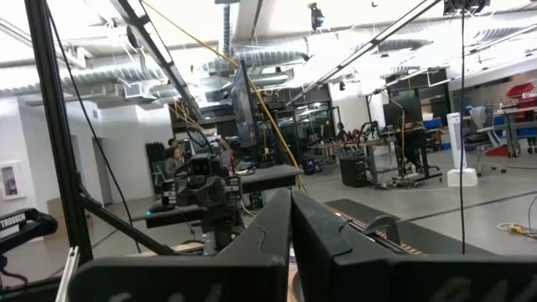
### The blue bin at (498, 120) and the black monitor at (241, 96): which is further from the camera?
The blue bin.

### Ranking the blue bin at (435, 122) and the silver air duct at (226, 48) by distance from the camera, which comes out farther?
The blue bin.

